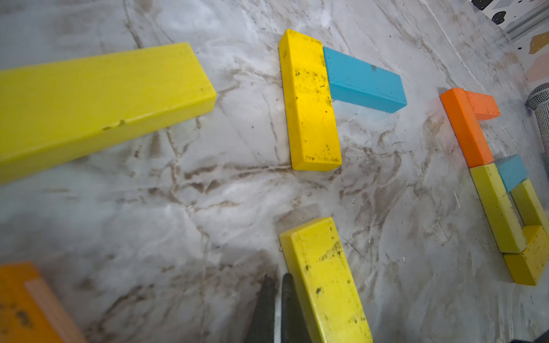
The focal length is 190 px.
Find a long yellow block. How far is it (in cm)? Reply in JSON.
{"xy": [317, 263], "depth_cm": 9.7}
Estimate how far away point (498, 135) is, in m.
0.291
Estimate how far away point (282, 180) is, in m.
0.117
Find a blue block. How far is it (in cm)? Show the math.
Location: (363, 85)
Edge pixels: (354, 103), (369, 64)
Size in the image = √((369 - 354)² + (103 - 64)²) = 42 px
True size ≈ 3.3 cm
Distance from the camera = focal length · true size / size in the image = 190 · 3.3 / 42 = 14.9 cm
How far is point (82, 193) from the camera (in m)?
0.078
